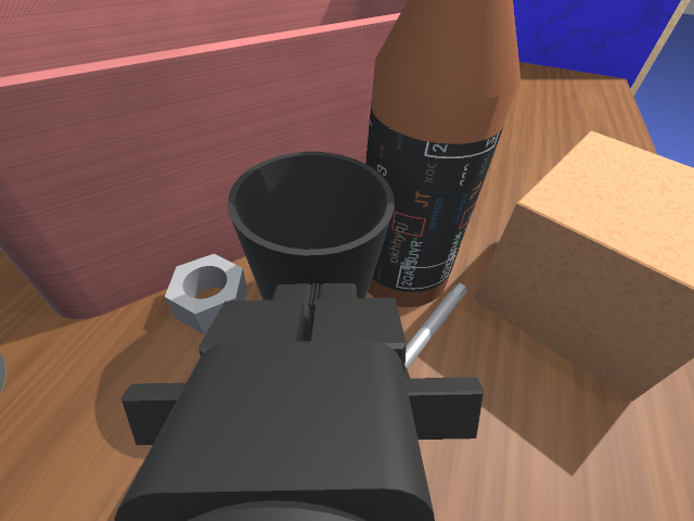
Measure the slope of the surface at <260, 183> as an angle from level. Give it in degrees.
83

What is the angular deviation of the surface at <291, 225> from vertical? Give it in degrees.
7

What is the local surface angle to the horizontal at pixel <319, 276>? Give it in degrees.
84

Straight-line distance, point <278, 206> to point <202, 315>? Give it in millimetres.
73

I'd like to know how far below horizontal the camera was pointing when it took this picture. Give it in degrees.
47

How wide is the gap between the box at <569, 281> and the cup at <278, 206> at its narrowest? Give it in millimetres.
67

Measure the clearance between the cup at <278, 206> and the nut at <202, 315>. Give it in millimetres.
17

